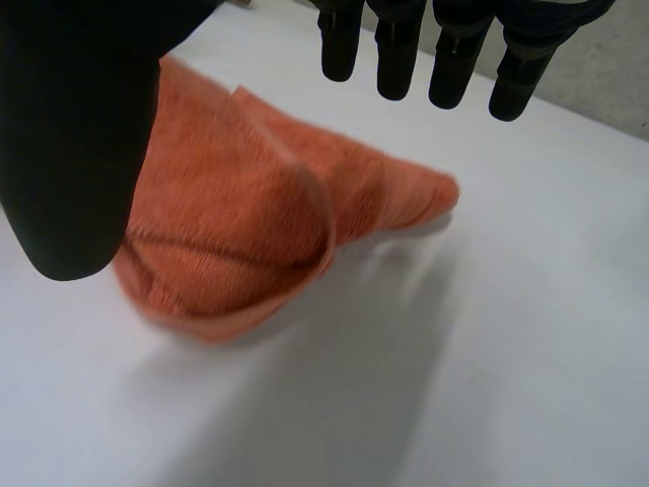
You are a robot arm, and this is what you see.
[request] i need the depth for the spot at pixel column 59, row 287
Roughly is fine. Say it as you would aloud.
[reply] One hundred seventy-seven millimetres
[request] Give the range difference of the spot at pixel column 562, row 236 relative to the spot at pixel column 449, row 376. Roughly is fine. Say it as you would aloud.
[reply] One hundred thirteen millimetres
[request] Which is closer: the spot at pixel column 84, row 435, the spot at pixel column 508, row 427?
[reply] The spot at pixel column 84, row 435
[request] Which is closest to the camera between the spot at pixel column 608, row 249 and the spot at pixel column 501, row 42?
[reply] The spot at pixel column 608, row 249
